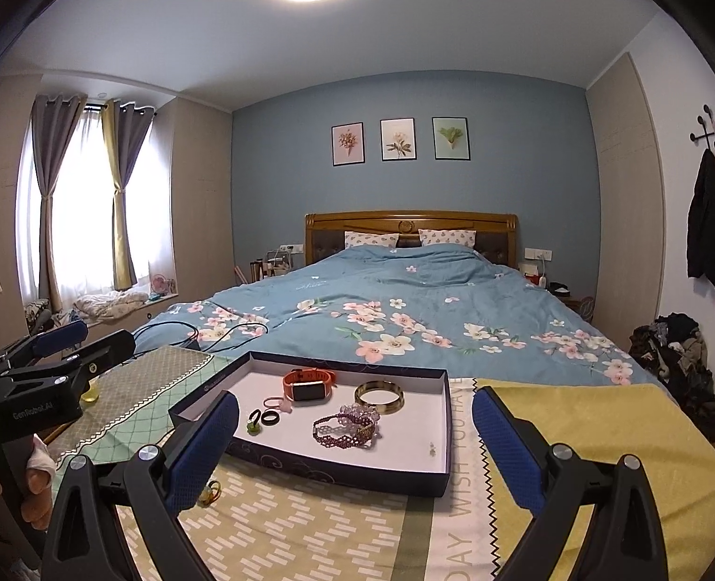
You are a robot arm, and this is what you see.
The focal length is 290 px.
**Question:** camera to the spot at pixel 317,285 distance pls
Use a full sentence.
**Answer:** The photo places the spot at pixel 317,285 at a depth of 127 centimeters.

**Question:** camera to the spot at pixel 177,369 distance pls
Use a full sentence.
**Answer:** The photo places the spot at pixel 177,369 at a depth of 41 centimeters.

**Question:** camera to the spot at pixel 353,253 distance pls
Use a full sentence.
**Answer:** The photo places the spot at pixel 353,253 at a depth of 213 centimeters.

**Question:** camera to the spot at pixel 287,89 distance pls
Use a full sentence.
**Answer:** The photo places the spot at pixel 287,89 at a depth of 232 centimeters.

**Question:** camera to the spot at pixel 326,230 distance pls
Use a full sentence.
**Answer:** The photo places the spot at pixel 326,230 at a depth of 248 centimeters.

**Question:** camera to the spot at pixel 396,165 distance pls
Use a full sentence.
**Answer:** The photo places the spot at pixel 396,165 at a depth of 228 centimeters.

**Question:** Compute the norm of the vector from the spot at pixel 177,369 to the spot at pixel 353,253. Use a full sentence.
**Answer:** The distance of the spot at pixel 177,369 from the spot at pixel 353,253 is about 178 centimeters.

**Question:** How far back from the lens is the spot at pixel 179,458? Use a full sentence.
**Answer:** Measured from the camera, the spot at pixel 179,458 is 6 centimeters away.

